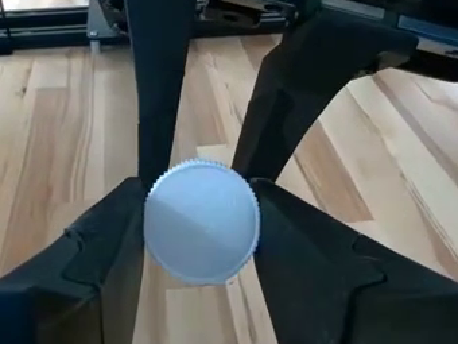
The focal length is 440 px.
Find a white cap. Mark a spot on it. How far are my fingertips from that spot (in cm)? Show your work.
Where the fingertips would meet: pixel (205, 200), depth ≈ 11.0 cm
White cap: pixel (202, 220), depth ≈ 9.5 cm
Forward = object depth - fingertip depth = 9.5 - 11.0 = -1.5 cm
Right of the fingertips ≈ -0.2 cm
Down from the fingertips ≈ 0.2 cm
Total distance = √(forward² + right² + down²) = √((-1.5)² + (-0.2)² + 0.2²) = 1.5 cm
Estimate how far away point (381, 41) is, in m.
0.136
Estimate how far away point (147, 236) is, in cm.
9.5
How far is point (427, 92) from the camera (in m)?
0.483
